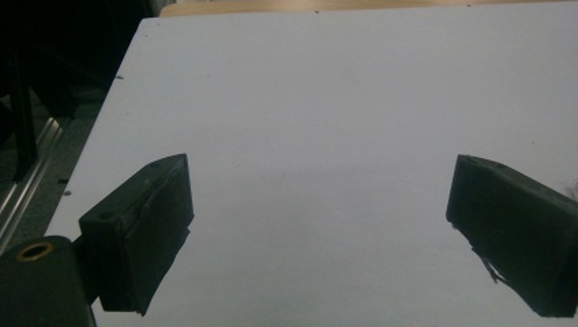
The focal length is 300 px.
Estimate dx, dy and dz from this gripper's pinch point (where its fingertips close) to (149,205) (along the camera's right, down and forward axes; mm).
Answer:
(-43, 8, -41)

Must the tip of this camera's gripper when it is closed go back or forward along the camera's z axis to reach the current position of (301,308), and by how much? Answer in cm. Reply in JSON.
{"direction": "forward", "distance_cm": 2.6}

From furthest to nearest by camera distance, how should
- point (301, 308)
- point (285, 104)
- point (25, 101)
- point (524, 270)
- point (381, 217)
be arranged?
1. point (25, 101)
2. point (285, 104)
3. point (381, 217)
4. point (301, 308)
5. point (524, 270)

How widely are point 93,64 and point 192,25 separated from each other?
97.7cm

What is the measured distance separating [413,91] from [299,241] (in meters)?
0.173

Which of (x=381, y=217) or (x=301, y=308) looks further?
(x=381, y=217)

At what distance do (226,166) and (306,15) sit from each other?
24.1cm

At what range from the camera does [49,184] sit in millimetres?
1019

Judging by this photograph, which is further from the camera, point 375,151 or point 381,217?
point 375,151

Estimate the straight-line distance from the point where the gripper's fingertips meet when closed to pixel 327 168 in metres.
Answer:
0.086

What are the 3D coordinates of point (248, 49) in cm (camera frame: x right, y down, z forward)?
(-4.0, -11.4, 29.6)

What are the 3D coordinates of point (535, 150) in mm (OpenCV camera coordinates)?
(175, -9, 209)

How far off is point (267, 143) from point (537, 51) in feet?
1.013

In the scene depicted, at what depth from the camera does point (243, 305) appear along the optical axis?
138mm

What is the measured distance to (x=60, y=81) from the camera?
3.566 ft

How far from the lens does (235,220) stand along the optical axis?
169 millimetres

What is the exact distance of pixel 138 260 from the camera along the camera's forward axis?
0.217 ft

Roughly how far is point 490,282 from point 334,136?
0.125 metres

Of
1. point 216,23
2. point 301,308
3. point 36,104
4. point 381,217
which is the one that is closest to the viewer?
point 301,308

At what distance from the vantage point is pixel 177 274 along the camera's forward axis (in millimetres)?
148

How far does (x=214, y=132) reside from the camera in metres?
0.217

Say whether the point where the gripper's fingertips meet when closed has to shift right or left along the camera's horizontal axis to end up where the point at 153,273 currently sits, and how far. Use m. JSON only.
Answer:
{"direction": "left", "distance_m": 0.043}

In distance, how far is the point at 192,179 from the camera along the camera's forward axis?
0.189m

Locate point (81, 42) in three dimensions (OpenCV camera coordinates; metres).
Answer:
(-0.715, -0.416, 1.008)

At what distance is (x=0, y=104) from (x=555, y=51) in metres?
1.382

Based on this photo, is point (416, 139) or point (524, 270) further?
point (416, 139)

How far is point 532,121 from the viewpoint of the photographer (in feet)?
0.753
